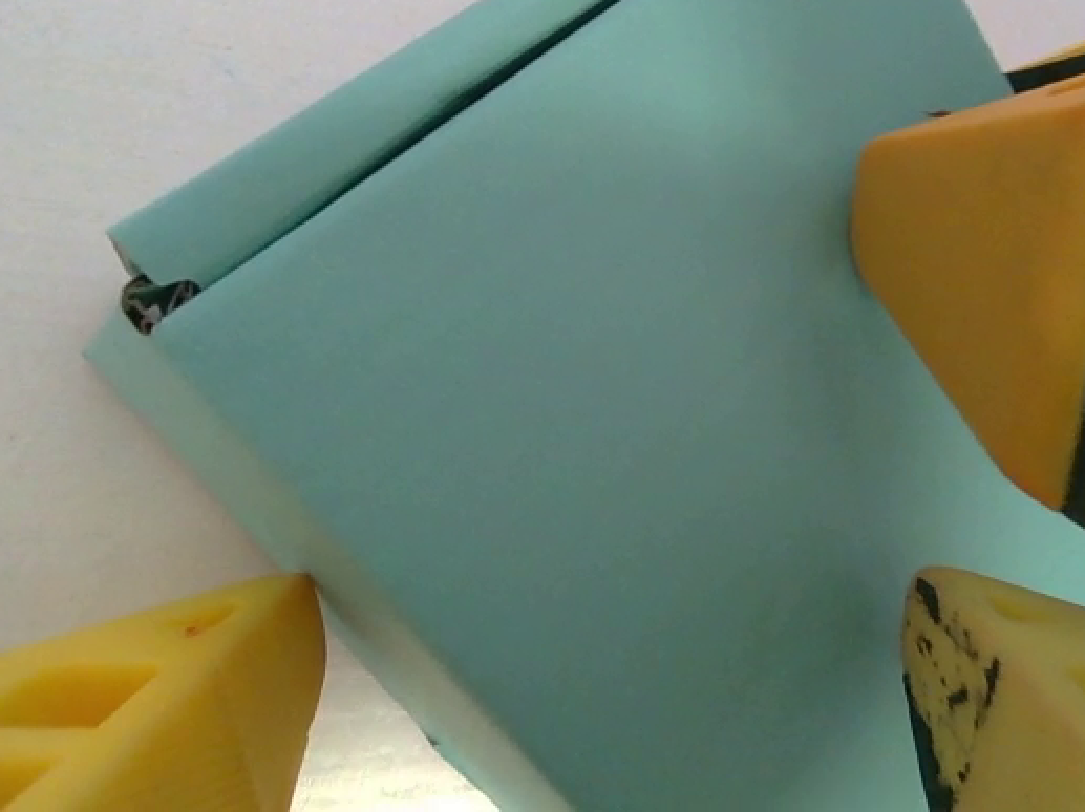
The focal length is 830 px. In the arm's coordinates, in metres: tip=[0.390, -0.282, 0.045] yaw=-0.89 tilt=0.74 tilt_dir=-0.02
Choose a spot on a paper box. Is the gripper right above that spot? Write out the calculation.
Paper box: pixel (590, 414)
Going straight down, the gripper lands at: (618, 613)
Gap right in the image ≈ -0.010 m
Gap up in the image ≈ 0.023 m
Image right, in the arm's axes = (cos(yaw), sin(yaw)) = (cos(-0.89), sin(-0.89)) = (0.629, -0.777)
Image up, in the arm's axes = (-sin(yaw), cos(yaw)) = (0.777, 0.629)
Move = gap right × image right + gap up × image up = -0.010 × (0.629, -0.777) + 0.023 × (0.777, 0.629) = (0.012, 0.022) m
Goal = tip + move = (0.390, -0.282) + (0.012, 0.022) = (0.402, -0.260) m
Distance to move = √(0.012² + 0.022²) = 0.025 m
Lined up (within 0.02 m)? 0.025 ≥ 0.02, so no
